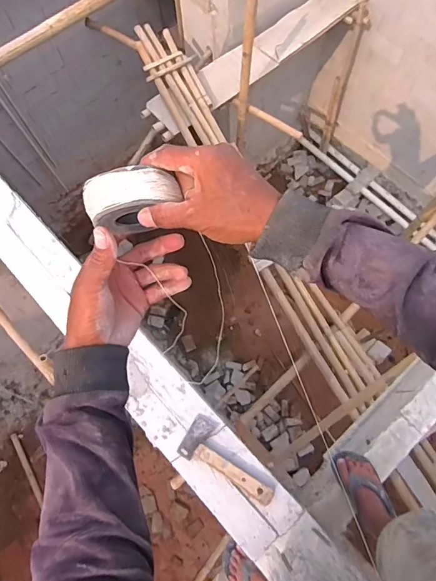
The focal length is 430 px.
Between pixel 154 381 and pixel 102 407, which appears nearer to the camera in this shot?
pixel 102 407

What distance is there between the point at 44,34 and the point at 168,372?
1865 mm

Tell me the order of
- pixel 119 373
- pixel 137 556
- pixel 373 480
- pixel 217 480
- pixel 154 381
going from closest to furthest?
pixel 137 556 → pixel 119 373 → pixel 217 480 → pixel 154 381 → pixel 373 480

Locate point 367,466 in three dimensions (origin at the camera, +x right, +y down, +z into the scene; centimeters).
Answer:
(42.9, 50.4, 123.3)

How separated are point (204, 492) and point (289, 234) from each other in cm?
79.3

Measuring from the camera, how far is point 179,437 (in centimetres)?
101.1

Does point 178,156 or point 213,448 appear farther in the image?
point 213,448

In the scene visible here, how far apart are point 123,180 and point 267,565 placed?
867mm

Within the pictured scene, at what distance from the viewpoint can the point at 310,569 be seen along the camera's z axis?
887mm

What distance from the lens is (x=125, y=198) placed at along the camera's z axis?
0.38m

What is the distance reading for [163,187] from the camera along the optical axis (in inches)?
14.98

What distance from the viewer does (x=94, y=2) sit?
218.6 centimetres

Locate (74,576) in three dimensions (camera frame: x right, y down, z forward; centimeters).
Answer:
(-10.6, 21.1, 31.7)

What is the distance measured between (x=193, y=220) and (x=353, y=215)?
5.18 inches

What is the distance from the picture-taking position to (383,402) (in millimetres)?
1497

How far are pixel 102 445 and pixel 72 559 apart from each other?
0.08 metres

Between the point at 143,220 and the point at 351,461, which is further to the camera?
the point at 351,461

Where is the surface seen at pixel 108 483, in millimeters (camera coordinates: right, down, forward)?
(-93, 164, 364)

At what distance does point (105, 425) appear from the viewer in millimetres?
380

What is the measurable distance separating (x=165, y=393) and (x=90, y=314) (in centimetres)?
69.7

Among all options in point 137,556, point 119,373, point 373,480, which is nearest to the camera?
point 137,556

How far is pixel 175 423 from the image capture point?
1.02 metres

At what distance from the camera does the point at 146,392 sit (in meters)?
1.05
